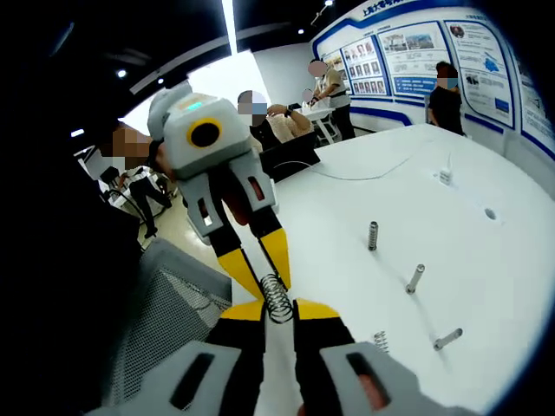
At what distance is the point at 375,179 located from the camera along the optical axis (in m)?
0.447

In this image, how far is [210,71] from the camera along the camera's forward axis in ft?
9.935

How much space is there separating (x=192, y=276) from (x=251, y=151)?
0.787 feet

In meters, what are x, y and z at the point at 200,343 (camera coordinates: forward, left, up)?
(0.051, 0.030, -0.048)

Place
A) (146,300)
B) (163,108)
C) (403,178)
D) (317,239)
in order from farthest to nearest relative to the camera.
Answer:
(403,178) > (317,239) > (146,300) > (163,108)

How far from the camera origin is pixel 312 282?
276mm

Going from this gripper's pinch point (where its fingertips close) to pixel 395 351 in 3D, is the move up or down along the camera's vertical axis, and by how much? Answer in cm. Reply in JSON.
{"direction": "down", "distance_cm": 10.8}

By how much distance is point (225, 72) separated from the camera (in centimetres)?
314.8

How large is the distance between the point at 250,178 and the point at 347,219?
0.269 metres

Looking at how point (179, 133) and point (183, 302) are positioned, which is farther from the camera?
point (183, 302)

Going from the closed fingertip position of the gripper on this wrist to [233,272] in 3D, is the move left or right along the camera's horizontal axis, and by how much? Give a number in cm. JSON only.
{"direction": "left", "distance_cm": 4.0}

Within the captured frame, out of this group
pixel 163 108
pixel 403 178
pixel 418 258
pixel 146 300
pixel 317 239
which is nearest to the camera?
pixel 163 108

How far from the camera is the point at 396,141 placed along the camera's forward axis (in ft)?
2.025

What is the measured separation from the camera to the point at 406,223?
300 mm

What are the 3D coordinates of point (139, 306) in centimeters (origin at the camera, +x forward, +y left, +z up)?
(17.4, 20.0, -12.9)

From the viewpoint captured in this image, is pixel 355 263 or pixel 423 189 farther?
pixel 423 189

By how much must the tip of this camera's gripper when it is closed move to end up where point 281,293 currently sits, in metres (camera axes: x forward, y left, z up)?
(-0.003, 0.004, 0.006)

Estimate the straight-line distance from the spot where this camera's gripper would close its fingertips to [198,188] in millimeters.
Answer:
119

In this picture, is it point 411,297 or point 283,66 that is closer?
point 411,297

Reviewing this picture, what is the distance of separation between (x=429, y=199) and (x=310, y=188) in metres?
0.325

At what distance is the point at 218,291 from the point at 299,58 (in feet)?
16.921

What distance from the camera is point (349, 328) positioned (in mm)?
196

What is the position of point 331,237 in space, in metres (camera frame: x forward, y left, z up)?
(0.341, -0.098, -0.042)

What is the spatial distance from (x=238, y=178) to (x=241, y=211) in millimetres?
37

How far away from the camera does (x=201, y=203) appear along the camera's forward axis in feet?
0.493

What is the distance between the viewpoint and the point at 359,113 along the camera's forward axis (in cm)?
298.5

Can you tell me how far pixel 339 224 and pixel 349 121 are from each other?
236.1 cm
